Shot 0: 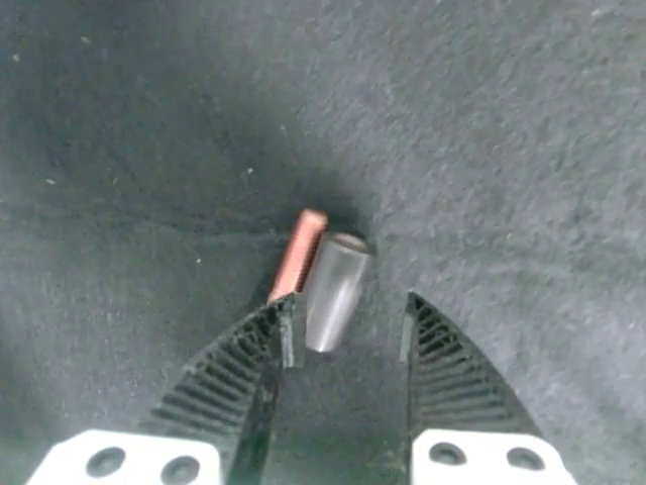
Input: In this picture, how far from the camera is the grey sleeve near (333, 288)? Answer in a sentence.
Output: In this image, the depth of the grey sleeve near (333, 288) is roughly 14 cm.
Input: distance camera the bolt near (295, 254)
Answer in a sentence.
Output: The bolt near (295, 254) sits 15 cm from the camera.
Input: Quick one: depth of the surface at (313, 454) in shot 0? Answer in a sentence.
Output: From the lens, the surface at (313, 454) in shot 0 is about 18 cm away.
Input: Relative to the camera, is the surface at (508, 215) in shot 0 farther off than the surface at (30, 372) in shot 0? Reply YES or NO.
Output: NO.
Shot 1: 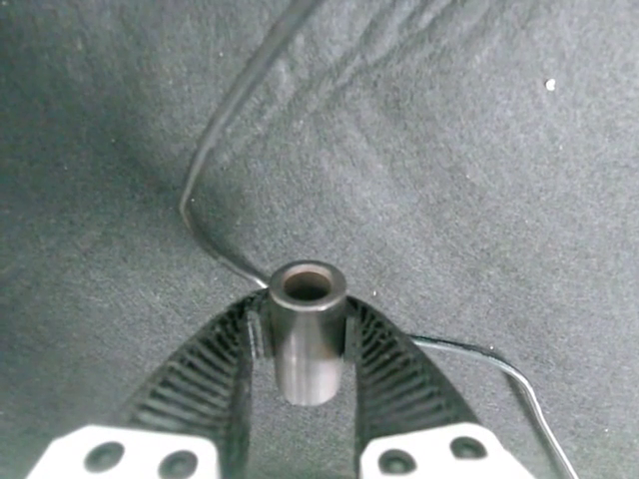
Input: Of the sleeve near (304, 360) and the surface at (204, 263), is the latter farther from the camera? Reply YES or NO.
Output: YES.
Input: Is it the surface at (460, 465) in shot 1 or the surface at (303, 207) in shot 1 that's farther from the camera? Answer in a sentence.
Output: Of the surface at (460, 465) in shot 1 and the surface at (303, 207) in shot 1, the one farther from the camera is the surface at (303, 207) in shot 1.
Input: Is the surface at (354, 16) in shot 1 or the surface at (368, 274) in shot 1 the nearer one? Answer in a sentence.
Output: Weighing the surface at (354, 16) in shot 1 against the surface at (368, 274) in shot 1 for camera distance, the nearer is the surface at (354, 16) in shot 1.
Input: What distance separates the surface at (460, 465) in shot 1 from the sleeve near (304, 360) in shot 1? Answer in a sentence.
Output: Going straight from the surface at (460, 465) in shot 1 to the sleeve near (304, 360) in shot 1 covers 6 cm.
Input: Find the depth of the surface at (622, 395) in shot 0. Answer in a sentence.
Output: From the look of it, the surface at (622, 395) in shot 0 is 14 cm from the camera.
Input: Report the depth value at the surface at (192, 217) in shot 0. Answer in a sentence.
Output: From where the picture was taken, the surface at (192, 217) in shot 0 is about 16 cm away.
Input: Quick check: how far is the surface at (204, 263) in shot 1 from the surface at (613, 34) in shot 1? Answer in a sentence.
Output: The distance of the surface at (204, 263) in shot 1 from the surface at (613, 34) in shot 1 is about 15 cm.
